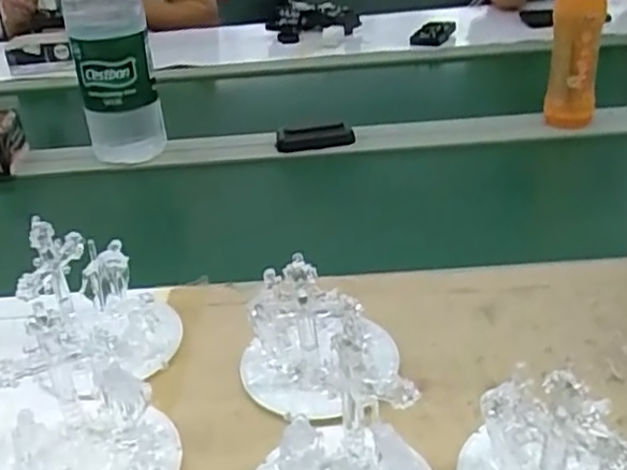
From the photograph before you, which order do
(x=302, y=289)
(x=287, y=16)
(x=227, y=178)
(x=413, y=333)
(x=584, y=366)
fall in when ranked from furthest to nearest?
(x=287, y=16)
(x=227, y=178)
(x=413, y=333)
(x=584, y=366)
(x=302, y=289)

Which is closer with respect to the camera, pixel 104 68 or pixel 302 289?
pixel 302 289

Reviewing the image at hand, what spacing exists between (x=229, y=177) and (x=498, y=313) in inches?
18.40

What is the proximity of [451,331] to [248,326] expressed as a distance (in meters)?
0.181

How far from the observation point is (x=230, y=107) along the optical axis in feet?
4.200

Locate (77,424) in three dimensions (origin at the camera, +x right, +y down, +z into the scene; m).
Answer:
(-0.182, 0.146, 0.537)

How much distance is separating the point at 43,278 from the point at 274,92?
74.6 centimetres

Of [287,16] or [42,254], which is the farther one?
[287,16]

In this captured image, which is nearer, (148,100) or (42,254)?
(42,254)

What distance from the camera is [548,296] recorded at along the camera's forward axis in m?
0.646

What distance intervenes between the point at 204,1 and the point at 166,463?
138.8 centimetres

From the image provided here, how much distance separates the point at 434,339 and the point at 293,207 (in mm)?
426

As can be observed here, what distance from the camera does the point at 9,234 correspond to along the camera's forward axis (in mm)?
988

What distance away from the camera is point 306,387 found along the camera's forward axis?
55.2 cm

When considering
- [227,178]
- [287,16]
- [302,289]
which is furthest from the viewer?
[287,16]

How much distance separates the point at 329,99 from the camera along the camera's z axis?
4.178ft

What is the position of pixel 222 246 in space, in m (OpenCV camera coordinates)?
(-0.132, 0.016, 1.014)

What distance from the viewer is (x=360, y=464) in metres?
0.493

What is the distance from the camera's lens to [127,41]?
0.914 metres

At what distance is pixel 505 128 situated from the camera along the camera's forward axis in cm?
97.4

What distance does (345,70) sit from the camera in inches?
48.61

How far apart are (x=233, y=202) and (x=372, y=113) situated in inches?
16.93

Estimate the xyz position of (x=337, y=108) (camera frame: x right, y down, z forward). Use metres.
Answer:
(0.045, -0.234, 1.293)
